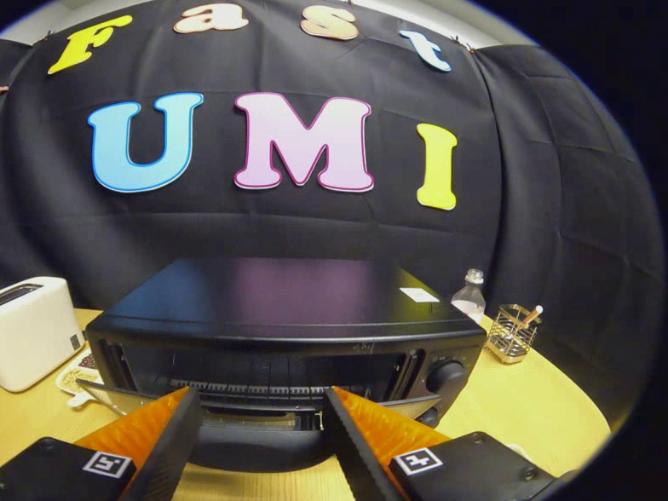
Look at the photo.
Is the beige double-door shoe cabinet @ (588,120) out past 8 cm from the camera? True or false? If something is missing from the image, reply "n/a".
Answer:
n/a
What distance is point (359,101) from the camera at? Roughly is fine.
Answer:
71 cm
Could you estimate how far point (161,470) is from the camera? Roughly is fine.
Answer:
5 cm
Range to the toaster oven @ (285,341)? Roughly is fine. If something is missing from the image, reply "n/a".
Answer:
17 cm
